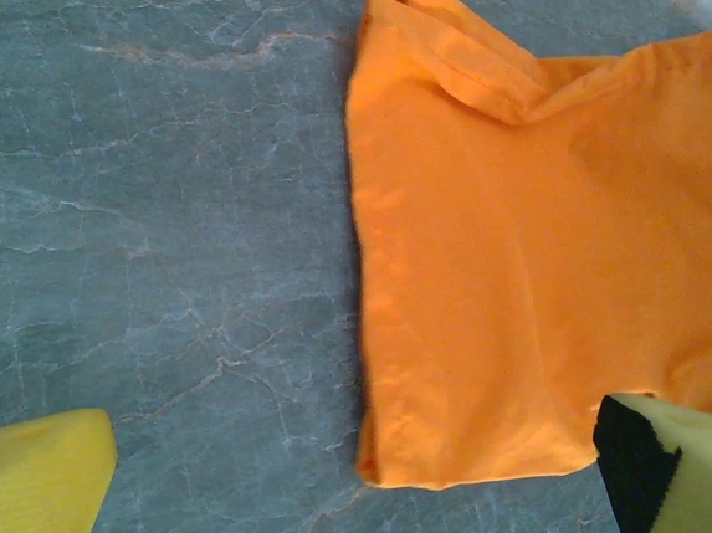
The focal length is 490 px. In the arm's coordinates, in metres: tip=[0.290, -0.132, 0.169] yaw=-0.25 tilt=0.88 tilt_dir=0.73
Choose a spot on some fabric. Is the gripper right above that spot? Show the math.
Fabric: at (552, 206)
Spot straight below the gripper: (164, 387)
Error right in the image ~ 0.265 m
Error up in the image ~ 0.121 m
Image right, in the arm's axes = (cos(yaw), sin(yaw)) = (cos(-0.25), sin(-0.25)) = (0.969, -0.247)
Image up, in the arm's axes = (-sin(yaw), cos(yaw)) = (0.247, 0.969)
Move = error right * image right + error up * image up = 0.265 * (0.969, -0.247) + 0.121 * (0.247, 0.969) = (0.287, 0.052) m
Target = tip + move = (0.290, -0.132) + (0.287, 0.052) = (0.577, -0.080) m
Length of the move = sqrt(0.287**2 + 0.052**2) = 0.292 m
Lined up (within 0.02 m)? 0.292 >= 0.02, so no
